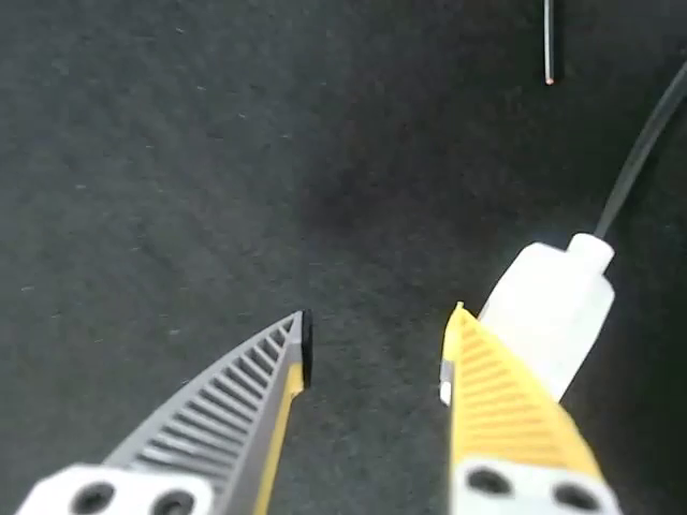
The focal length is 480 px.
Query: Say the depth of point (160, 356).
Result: 195 millimeters
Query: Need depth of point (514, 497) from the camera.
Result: 72 millimeters
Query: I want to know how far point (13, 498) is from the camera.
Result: 220 millimeters
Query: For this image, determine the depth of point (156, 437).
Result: 87 millimeters
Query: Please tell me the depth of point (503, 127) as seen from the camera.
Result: 155 millimeters
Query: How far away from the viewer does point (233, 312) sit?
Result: 186 millimeters
